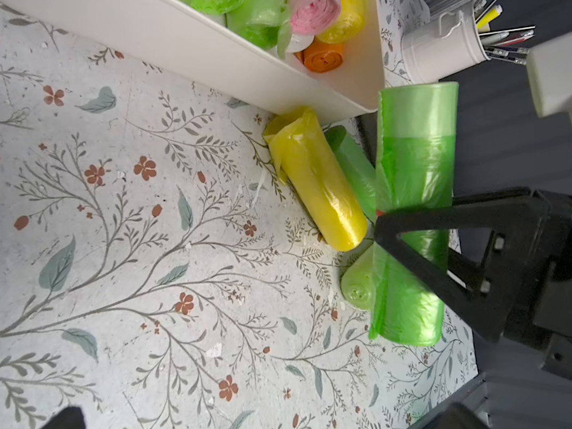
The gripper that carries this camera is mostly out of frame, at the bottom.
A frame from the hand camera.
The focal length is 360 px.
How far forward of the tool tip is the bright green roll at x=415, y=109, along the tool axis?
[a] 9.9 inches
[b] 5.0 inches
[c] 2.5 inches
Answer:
[b]
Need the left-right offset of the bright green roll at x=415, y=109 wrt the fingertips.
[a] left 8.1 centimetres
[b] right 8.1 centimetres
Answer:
[b]
